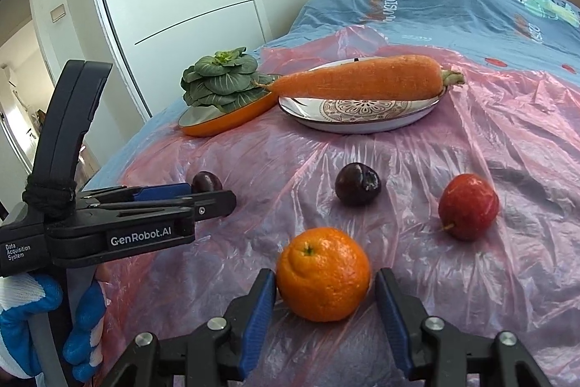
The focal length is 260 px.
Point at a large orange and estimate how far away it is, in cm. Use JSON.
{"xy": [322, 273], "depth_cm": 10.3}
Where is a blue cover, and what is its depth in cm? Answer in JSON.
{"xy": [499, 21], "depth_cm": 50.9}
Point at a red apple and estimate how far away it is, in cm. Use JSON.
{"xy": [468, 208], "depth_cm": 11.5}
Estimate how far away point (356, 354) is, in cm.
9.8
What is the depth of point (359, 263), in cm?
11.0
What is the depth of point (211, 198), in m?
0.16
